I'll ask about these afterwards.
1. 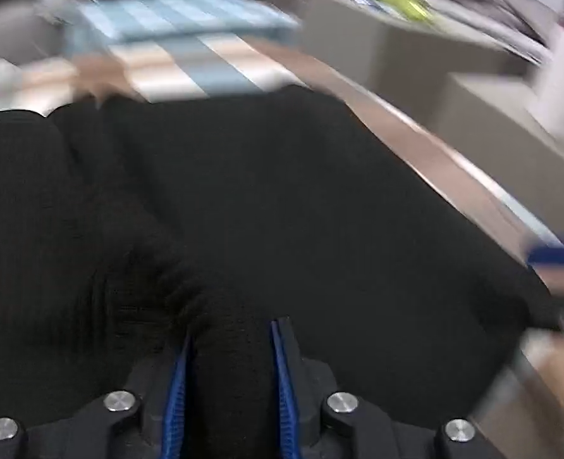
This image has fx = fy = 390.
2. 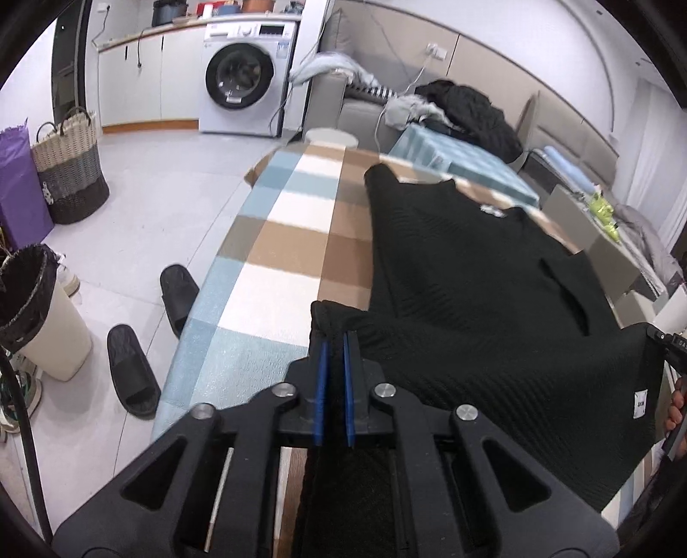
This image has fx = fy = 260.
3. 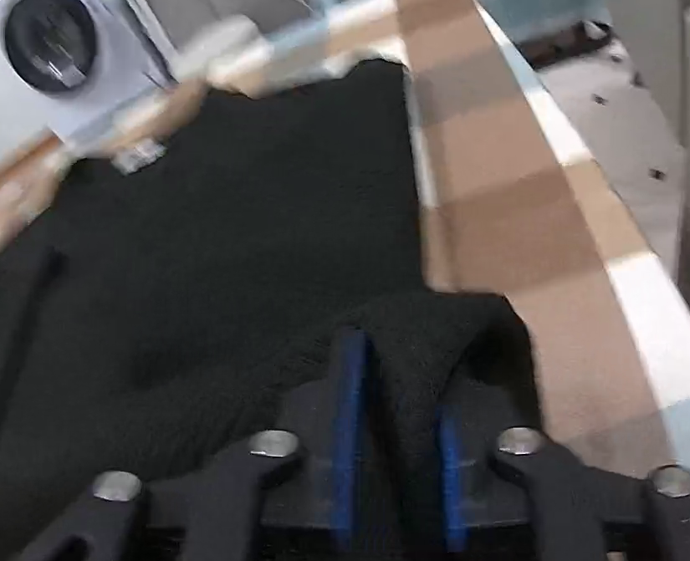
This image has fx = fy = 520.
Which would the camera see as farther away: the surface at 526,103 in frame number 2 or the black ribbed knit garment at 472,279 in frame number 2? the surface at 526,103 in frame number 2
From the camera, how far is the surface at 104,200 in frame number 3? 39.0 centimeters
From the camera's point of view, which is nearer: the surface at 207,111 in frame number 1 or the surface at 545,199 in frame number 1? the surface at 207,111 in frame number 1
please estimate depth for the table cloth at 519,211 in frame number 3 23.5 centimeters
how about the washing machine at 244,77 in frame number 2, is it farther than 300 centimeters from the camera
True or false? false
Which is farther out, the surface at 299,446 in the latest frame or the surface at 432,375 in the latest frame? the surface at 432,375 in the latest frame
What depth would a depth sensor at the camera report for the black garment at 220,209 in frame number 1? 25.6 centimeters
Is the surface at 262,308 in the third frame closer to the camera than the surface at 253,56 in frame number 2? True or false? true
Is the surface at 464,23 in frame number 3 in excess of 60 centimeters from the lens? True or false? false
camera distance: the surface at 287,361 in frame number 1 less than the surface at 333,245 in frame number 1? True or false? true
